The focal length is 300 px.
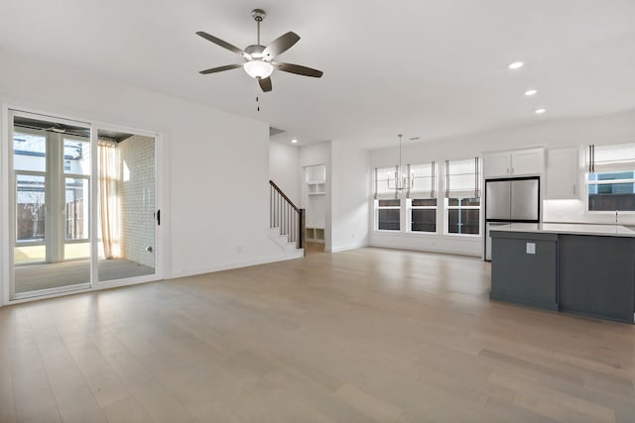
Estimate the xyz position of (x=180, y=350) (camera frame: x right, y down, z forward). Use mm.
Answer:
(-1180, 1193, 2600)

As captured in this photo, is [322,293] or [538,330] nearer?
[538,330]

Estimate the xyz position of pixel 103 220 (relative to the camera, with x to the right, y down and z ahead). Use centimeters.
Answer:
(-327, 14, 463)

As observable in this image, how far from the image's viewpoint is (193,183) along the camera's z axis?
5.44m

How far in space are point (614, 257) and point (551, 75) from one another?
2.56 m

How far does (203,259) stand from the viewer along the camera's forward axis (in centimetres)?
558

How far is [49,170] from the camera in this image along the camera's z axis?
425cm

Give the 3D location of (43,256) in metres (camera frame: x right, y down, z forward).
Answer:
(-3.92, 0.64, 4.32)

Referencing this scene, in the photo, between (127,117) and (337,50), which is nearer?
(337,50)

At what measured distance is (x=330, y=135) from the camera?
778 cm

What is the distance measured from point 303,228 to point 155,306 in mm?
4419

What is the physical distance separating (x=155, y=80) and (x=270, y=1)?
2.62 metres

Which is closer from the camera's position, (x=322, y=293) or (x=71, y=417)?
(x=71, y=417)

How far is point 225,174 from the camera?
591 cm

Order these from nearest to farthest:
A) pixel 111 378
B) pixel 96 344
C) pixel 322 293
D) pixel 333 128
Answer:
pixel 111 378, pixel 96 344, pixel 322 293, pixel 333 128

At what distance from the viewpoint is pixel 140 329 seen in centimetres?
303

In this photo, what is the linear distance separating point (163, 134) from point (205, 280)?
256 centimetres

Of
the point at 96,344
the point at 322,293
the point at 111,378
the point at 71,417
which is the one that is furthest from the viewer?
the point at 322,293

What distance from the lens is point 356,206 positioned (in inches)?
363

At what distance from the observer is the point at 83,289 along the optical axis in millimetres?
4336

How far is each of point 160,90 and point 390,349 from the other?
4973 mm

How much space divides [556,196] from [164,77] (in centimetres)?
769

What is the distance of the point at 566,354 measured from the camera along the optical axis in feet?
8.30
